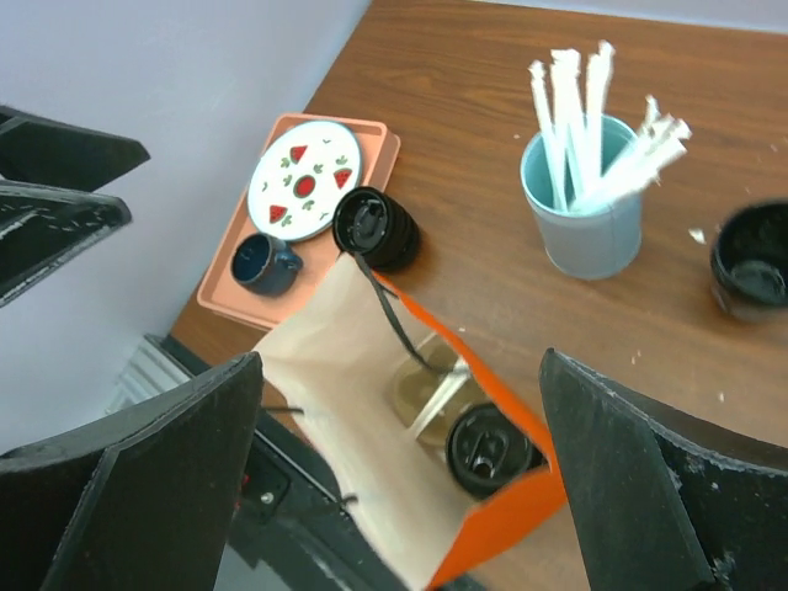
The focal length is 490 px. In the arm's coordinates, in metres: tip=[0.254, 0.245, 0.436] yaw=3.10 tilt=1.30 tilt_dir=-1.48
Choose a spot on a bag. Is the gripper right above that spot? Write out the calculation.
Bag: pixel (335, 357)
Spot straight below the gripper: (567, 461)
Offset right in the picture ≈ -0.163 m
Offset up in the picture ≈ 0.078 m
Picture right, in the arm's axes = (cos(yaw), sin(yaw)) = (cos(3.10), sin(3.10)) = (-0.999, 0.042)
Picture up, in the arm's axes = (-sin(yaw), cos(yaw)) = (-0.042, -0.999)
Move = offset right · picture right + offset up · picture up = -0.163 · (-0.999, 0.042) + 0.078 · (-0.042, -0.999) = (0.160, -0.085) m
New position = tip + move = (0.254, 0.245) + (0.160, -0.085) = (0.414, 0.160) m
Length of the move = √(0.160² + (-0.085)²) = 0.181 m
Lined up (within 0.02 m)? 0.181 ≥ 0.02, so no
